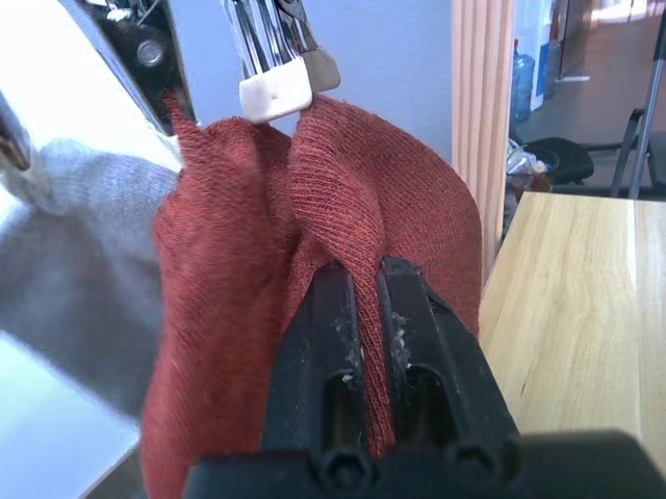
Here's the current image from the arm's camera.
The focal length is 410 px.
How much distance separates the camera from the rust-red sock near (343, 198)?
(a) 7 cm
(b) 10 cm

(b) 10 cm

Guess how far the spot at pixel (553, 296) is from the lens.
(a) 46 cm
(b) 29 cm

(b) 29 cm

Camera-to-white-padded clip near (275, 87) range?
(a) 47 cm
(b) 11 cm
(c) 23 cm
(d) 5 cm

(b) 11 cm

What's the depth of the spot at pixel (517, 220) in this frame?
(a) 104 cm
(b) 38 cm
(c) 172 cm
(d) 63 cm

(b) 38 cm

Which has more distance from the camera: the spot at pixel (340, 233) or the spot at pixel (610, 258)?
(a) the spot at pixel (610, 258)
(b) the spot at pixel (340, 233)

(a) the spot at pixel (610, 258)

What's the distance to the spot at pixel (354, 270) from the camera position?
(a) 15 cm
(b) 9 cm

(b) 9 cm

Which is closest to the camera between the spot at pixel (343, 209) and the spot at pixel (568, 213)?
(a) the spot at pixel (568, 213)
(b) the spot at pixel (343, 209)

(b) the spot at pixel (343, 209)

